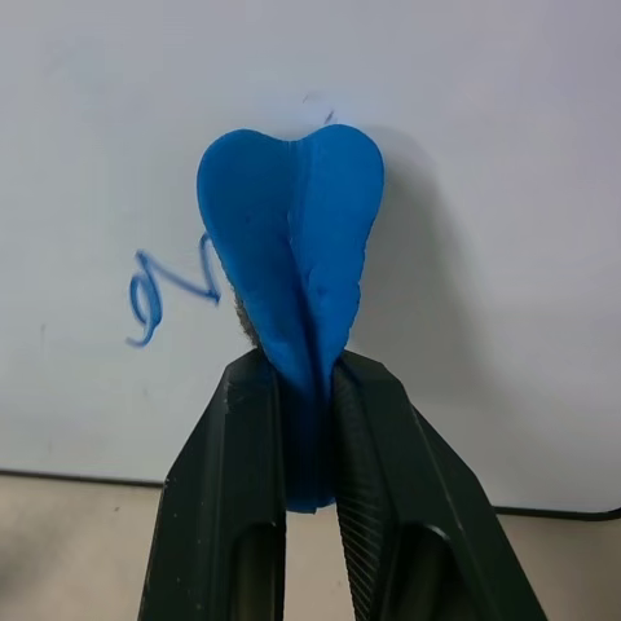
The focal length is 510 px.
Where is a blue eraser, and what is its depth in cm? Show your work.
Pixel: (287, 206)
Endpoints: (291, 141), (291, 509)
Apparent size = 509 − 141 = 368 px
Actual size ≈ 6.5 cm
Depth = focal length × actual size ÷ apparent size = 510 × 6.5 ÷ 368 = 9.0 cm
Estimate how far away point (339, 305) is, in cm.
9.0
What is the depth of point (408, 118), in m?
0.103
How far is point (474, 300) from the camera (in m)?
0.121
